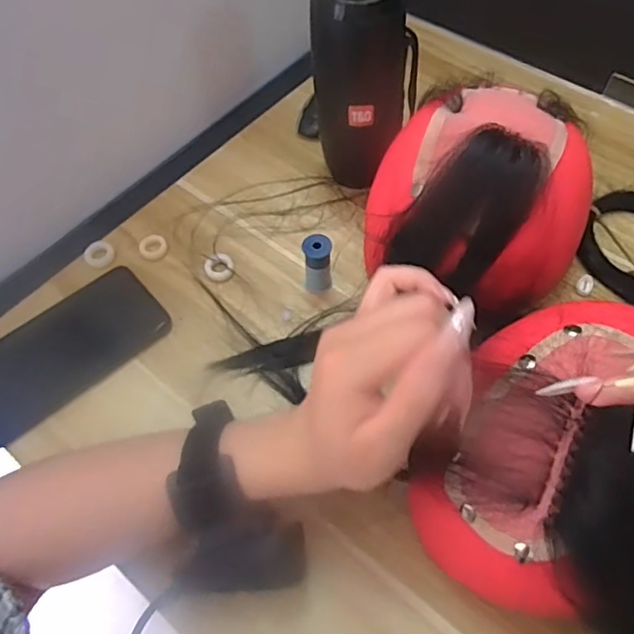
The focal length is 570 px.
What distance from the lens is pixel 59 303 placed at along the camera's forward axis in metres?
0.456

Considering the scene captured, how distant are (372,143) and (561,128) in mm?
156

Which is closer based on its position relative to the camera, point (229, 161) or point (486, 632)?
point (486, 632)

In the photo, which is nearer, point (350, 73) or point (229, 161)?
point (350, 73)

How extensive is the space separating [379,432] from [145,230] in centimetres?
32.6

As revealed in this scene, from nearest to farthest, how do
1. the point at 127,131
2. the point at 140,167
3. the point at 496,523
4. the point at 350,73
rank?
1. the point at 496,523
2. the point at 350,73
3. the point at 127,131
4. the point at 140,167

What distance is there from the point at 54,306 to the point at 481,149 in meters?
0.342

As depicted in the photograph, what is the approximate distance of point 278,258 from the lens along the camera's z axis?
47.5cm

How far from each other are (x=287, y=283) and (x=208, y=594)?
224 mm

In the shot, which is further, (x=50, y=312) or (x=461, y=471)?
(x=50, y=312)

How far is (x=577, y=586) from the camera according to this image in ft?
0.879

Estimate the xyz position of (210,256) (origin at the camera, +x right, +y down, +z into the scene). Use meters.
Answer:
(-0.087, -0.051, 0.470)

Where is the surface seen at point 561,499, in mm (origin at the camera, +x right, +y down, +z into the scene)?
(116, 85, 273)

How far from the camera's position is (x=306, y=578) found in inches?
14.12

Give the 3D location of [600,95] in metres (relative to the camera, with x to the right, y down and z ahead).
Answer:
(0.289, -0.226, 0.556)

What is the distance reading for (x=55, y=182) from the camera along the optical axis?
0.436 m

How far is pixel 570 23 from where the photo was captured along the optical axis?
1.799 feet

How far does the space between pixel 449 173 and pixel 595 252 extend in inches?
7.16

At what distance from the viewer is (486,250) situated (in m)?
0.369

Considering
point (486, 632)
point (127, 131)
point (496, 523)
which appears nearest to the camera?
point (496, 523)

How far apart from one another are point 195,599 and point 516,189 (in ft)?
1.042

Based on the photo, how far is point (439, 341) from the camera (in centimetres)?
24.1

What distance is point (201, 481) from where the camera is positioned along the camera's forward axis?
0.307m
